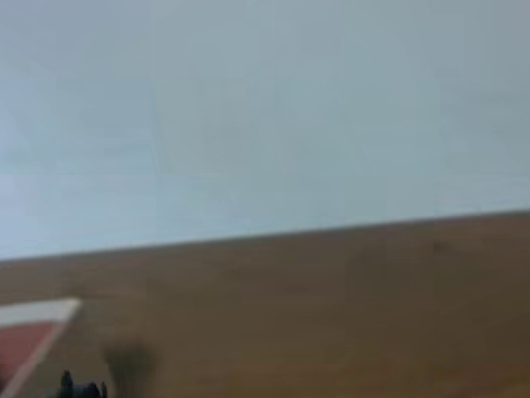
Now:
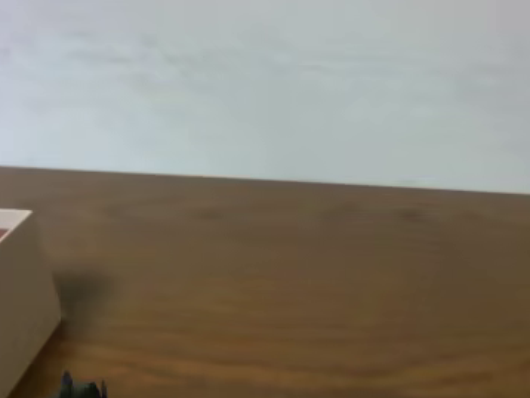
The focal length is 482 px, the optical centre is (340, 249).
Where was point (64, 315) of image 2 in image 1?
[120, 393]
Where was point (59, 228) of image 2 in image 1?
[107, 309]
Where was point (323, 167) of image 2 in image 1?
[346, 214]
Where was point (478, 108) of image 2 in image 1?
[488, 135]
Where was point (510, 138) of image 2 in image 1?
[524, 158]
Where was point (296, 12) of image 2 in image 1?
[300, 76]
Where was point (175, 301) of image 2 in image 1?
[221, 366]
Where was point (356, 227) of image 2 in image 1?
[385, 268]
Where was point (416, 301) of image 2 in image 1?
[454, 335]
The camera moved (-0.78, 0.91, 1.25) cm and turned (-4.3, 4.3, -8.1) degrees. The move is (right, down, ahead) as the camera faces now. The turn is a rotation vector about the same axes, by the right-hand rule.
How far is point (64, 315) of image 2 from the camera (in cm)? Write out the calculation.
Match in image 1: (120, 393)
Lens distortion: small
Corrected for the turn = (120, 393) rotated by (4.3, -4.3, 8.1) degrees = (63, 324)
Disparity in y = 324 - 315 = 9 px, too small to triangulate
Estimated depth ≈ 36.8 cm
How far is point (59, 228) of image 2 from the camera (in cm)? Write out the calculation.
Match in image 1: (107, 309)
Lens distortion: small
Corrected for the turn = (107, 309) rotated by (4.3, -4.3, 8.1) degrees = (58, 237)
Disparity in y = 237 - 228 = 9 px, too small to triangulate
Estimated depth ≈ 48.2 cm
